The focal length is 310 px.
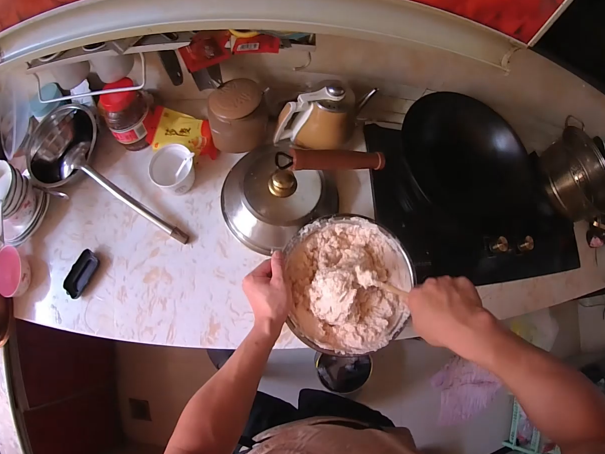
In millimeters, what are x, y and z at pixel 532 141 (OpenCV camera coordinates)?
(653, -243, 674)

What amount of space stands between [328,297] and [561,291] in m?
0.646

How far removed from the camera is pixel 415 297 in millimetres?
349

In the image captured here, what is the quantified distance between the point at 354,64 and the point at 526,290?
0.664 m

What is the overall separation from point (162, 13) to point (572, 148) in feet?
2.643

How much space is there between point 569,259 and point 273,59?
3.329 feet

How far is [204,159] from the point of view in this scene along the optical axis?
623 millimetres

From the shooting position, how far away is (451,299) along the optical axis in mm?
312

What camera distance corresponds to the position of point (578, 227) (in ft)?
1.981

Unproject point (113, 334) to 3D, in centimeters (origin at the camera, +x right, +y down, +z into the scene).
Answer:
(-39.6, 22.1, 52.2)

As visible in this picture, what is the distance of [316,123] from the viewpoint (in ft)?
1.911

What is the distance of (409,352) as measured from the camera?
3.728ft

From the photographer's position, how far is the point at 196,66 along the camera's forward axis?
1.214 feet

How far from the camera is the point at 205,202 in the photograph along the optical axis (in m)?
0.602

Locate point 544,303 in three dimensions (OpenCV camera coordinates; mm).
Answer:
(606, 204, 587)

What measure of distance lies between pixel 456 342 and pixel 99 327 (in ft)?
2.130

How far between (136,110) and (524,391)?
0.775 m

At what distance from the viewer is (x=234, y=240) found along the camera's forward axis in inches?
23.17
